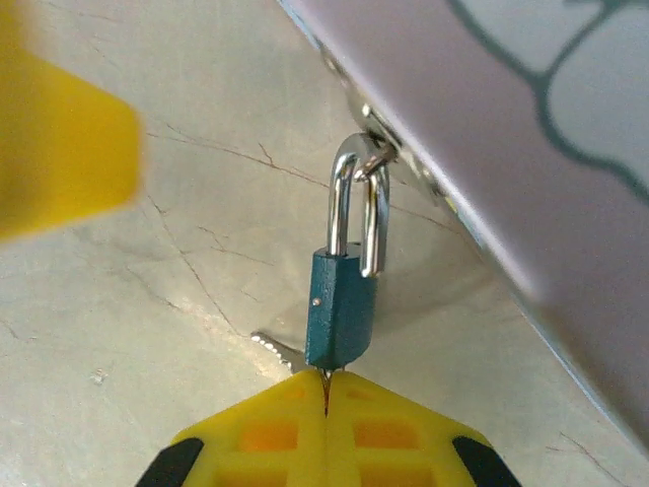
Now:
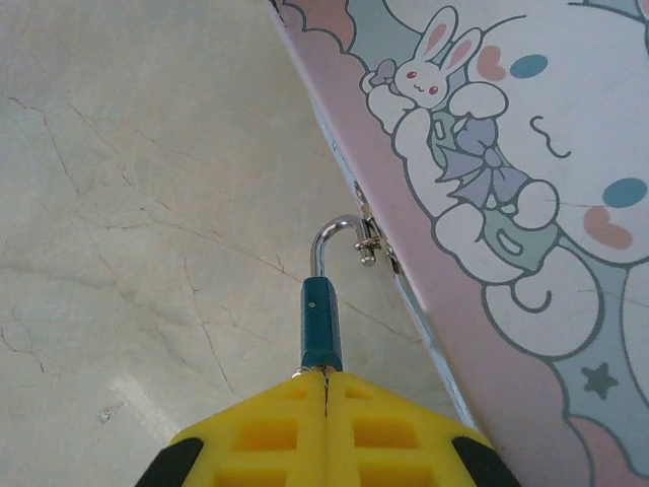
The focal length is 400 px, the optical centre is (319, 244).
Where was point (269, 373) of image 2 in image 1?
[279, 306]
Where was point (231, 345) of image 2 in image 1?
[224, 276]
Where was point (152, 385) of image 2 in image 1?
[141, 337]
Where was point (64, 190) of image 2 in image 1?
out of view
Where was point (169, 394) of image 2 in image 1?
[164, 345]
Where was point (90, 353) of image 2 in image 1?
[61, 309]
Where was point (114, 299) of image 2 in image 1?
[68, 240]
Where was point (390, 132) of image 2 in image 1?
moved
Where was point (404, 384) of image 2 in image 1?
[464, 296]
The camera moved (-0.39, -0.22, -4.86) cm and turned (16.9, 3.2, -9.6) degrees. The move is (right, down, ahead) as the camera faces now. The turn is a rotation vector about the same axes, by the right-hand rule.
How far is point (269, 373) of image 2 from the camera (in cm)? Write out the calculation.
In image 1: (279, 306)
Lens distortion: small
Corrected for the turn = (279, 306) rotated by (-16.9, -3.2, 9.6) degrees = (230, 426)
Parallax in y = 426 - 373 = 53 px
Pixels from centre = 426 - 244 = 182 px
Depth = (focal length · move down - pixels from centre · move ahead) / parallax = (400 · (-0.22) - 182 · (-4.86)) / 53 = (-88 - (-884.52)) / 53 = 796.52 / 53 = 15.0 cm
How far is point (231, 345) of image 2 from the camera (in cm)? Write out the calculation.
In image 1: (224, 276)
Lens distortion: small
Corrected for the turn = (224, 276) rotated by (-16.9, -3.2, 9.6) degrees = (178, 382)
Parallax in x = 178 - 231 = -53 px
Pixels from centre = 178 - 319 = -141 px
Depth = (focal length · move right - pixels from centre · move ahead) / parallax = (400 · (-0.39) - (-141) · (-4.86)) / (-53) = (-156 - 685.26) / (-53) = -841.26 / (-53) = 15.9 cm
